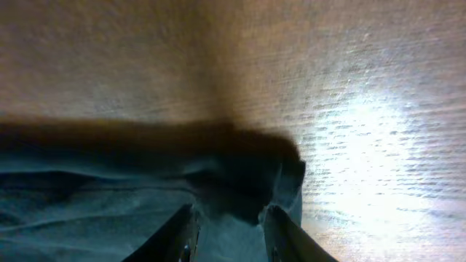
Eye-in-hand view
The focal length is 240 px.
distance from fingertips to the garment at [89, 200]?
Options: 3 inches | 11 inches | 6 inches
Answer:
3 inches
